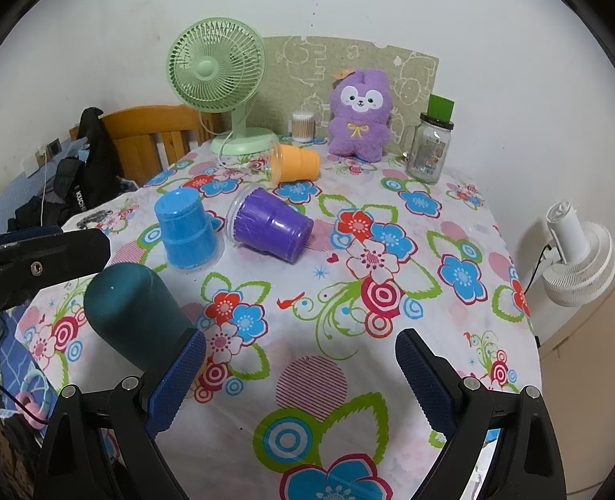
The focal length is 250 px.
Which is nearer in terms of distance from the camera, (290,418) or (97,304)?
(97,304)

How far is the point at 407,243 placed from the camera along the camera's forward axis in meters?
0.321

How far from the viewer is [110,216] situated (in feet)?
1.131

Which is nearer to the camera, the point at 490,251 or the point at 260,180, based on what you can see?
the point at 490,251

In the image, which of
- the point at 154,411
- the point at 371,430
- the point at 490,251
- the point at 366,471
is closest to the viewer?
the point at 154,411

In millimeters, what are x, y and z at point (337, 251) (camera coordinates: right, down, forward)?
(37, 2, 303)

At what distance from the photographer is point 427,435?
0.147 m

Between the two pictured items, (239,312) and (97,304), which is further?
(239,312)

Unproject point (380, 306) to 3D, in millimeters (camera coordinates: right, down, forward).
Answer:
(77, 59, 247)

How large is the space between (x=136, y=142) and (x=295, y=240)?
87.8 centimetres

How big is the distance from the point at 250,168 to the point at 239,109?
198 millimetres

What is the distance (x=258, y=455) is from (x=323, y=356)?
4.15 inches

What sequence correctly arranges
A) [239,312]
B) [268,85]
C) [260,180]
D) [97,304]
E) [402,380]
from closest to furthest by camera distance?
1. [97,304]
2. [402,380]
3. [239,312]
4. [260,180]
5. [268,85]

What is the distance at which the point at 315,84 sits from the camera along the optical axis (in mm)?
523

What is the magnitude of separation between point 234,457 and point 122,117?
3.436ft

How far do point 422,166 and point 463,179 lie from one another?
0.594ft

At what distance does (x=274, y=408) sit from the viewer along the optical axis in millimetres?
168

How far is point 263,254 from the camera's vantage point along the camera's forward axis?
0.295 m

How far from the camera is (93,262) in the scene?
0.074 meters

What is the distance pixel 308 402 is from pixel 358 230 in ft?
0.761

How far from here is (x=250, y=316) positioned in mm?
232

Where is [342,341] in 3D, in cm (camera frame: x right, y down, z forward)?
(3.3, 8.4, 21.7)

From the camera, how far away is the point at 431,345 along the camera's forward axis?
212 mm
